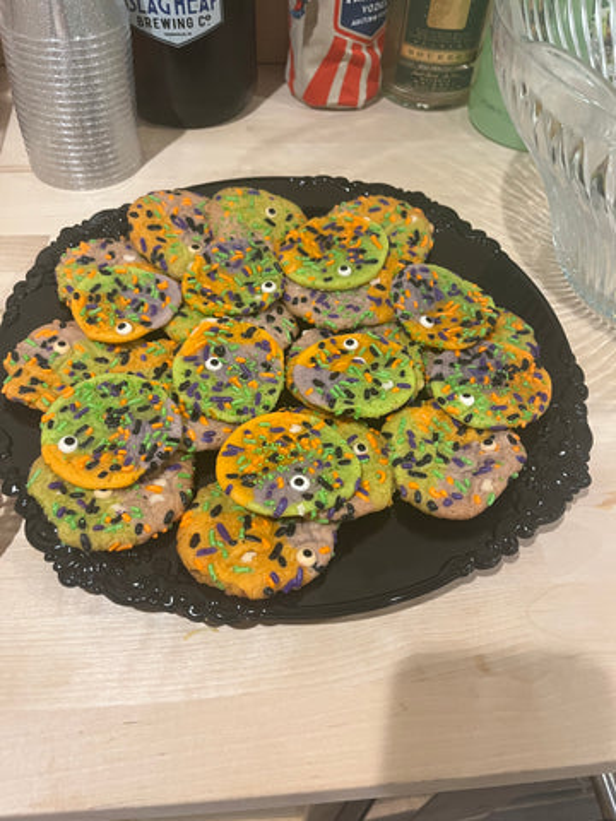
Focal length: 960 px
Guess how far the green glass bottle located at <490, 101> is from the lens. (Unit: centimeters) Digits only. 66
Need depth of the sugar cookie with eyes located at <113, 505> from the camera. (Unit: centimeters) Digits only. 46
Between the surface at <428, 324> and the surface at <467, 688>, which is nearer the lens? surface at <467, 688>
What's the distance to the surface at <67, 351> from the camera position? (Unit: centimeters) Digits only. 51
What's the camera depth reading for the surface at <60, 325>? (Unit: centimeters) Digits only. 52
